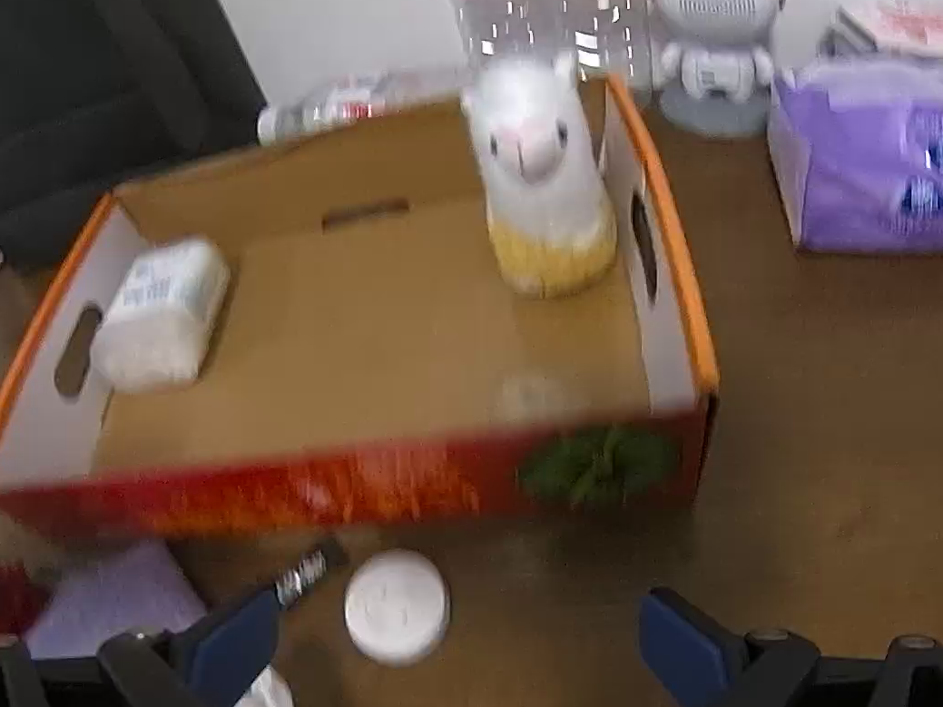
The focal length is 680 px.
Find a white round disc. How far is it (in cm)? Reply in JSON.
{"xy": [397, 605], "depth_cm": 24.7}
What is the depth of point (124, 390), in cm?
35.9
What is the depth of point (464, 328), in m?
0.327
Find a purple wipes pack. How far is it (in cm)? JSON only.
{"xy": [896, 165], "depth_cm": 26.5}
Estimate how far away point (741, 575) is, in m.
0.232
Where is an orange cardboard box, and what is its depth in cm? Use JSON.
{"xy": [315, 483], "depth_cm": 23.6}
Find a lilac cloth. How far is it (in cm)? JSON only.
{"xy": [115, 601], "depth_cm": 25.2}
